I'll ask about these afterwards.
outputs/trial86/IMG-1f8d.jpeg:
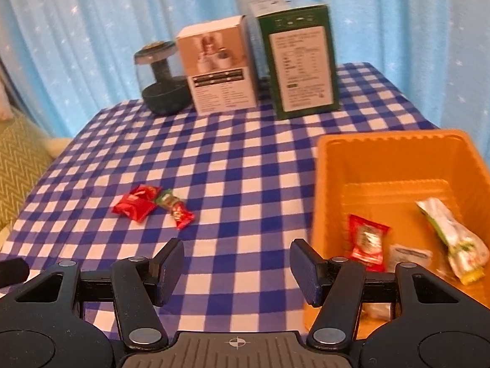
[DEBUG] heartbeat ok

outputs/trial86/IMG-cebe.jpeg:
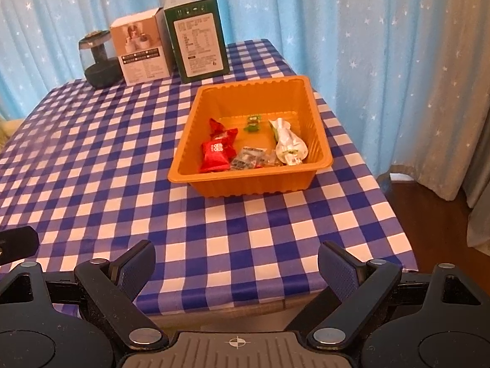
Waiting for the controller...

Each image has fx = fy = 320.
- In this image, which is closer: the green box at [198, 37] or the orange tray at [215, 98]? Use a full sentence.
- Of the two, the green box at [198, 37] and the orange tray at [215, 98], the one nearest the camera is the orange tray.
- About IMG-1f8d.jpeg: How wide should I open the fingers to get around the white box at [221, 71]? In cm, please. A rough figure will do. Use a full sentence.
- From the image, the width of the white box at [221, 71] is estimated at 15 centimeters.
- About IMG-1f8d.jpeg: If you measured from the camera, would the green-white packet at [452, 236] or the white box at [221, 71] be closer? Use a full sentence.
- The nearer to the camera, of the green-white packet at [452, 236] and the white box at [221, 71], is the green-white packet.
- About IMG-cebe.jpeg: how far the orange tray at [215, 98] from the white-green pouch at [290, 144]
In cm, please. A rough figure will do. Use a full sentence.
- From the orange tray at [215, 98] to the white-green pouch at [290, 144] it is 20 centimeters.
